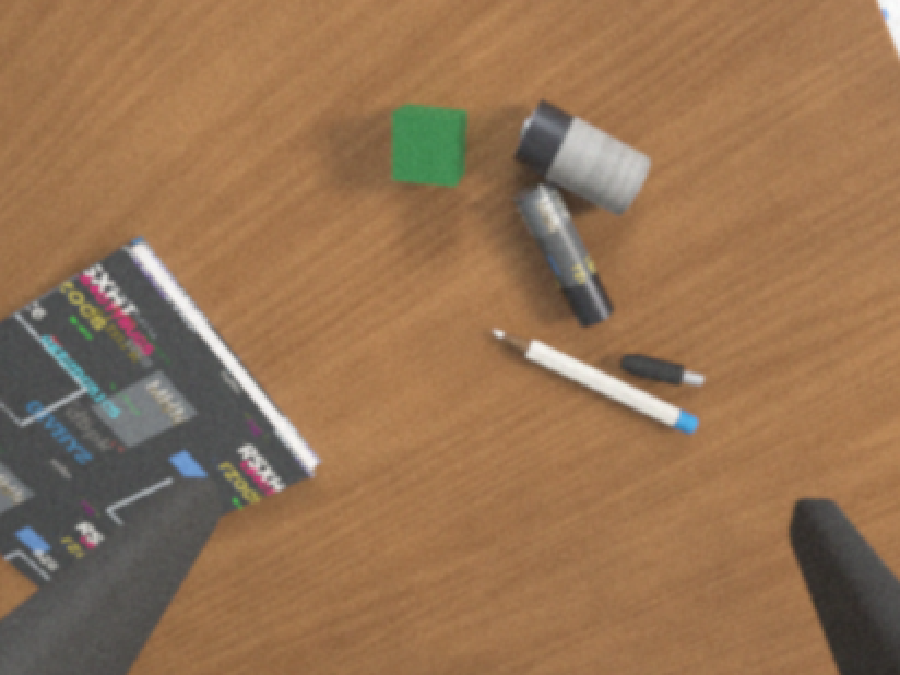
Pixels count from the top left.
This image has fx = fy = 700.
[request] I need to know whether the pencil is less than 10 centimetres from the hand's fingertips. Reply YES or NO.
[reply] NO
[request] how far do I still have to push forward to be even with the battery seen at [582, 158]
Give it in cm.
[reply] 19.5
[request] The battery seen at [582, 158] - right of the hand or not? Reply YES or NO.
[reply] YES
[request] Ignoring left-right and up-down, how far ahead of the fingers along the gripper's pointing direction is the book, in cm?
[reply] 21.5
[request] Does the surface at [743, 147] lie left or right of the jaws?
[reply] right
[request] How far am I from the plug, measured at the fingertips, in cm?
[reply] 23.3
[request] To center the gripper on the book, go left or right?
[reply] left
